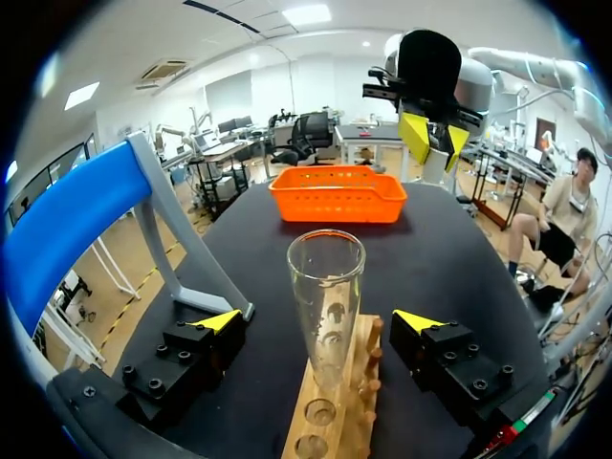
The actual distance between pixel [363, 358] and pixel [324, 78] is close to 5.37 m.
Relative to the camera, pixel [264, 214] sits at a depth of 0.51 m.
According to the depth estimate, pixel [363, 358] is 0.19 m from the camera.
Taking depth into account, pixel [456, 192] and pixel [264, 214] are 2.40 m apart.
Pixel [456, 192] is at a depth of 1.99 m.
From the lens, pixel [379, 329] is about 0.17 m away.
